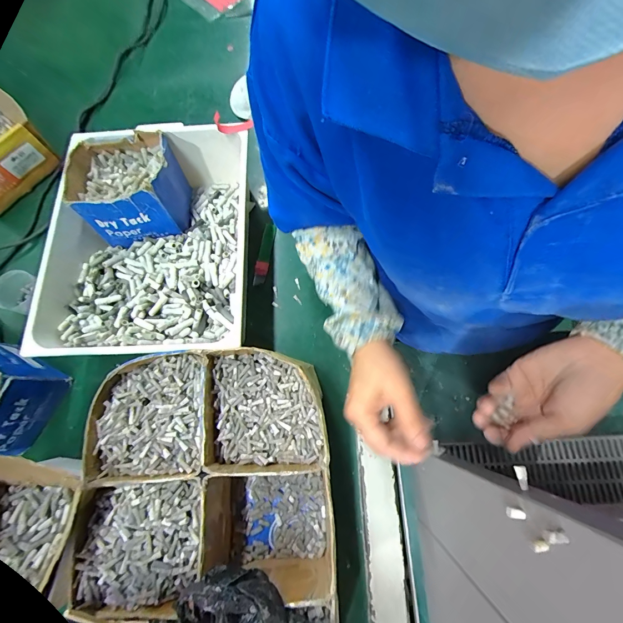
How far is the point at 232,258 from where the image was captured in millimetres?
465

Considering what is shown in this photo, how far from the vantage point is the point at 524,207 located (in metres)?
0.20

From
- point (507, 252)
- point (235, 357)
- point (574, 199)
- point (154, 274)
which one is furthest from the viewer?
point (154, 274)

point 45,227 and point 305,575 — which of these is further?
point 45,227

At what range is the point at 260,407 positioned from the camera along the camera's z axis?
0.41 metres

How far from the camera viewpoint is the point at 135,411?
0.39 metres

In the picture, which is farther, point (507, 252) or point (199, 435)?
point (199, 435)

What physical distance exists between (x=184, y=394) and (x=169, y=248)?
0.796ft

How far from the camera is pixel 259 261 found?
0.55 metres

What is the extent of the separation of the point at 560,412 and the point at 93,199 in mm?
600

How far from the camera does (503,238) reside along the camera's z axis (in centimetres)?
21.4

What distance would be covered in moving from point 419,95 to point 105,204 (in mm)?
437

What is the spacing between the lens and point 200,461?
0.36 meters

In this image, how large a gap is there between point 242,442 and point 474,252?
0.33 metres

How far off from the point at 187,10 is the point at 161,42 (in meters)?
0.12

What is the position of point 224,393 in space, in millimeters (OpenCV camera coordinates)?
(-110, 103, 407)

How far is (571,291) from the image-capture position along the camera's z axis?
8.91 inches

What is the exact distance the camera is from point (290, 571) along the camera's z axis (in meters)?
0.39

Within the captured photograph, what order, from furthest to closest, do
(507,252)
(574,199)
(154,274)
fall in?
(154,274) > (507,252) > (574,199)

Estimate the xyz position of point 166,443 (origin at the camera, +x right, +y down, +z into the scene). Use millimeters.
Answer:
(-166, 152, 371)

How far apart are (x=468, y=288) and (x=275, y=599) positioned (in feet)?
1.09

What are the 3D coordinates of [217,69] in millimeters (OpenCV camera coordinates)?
(-202, -519, 694)

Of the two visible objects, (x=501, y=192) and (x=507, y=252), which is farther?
(x=507, y=252)
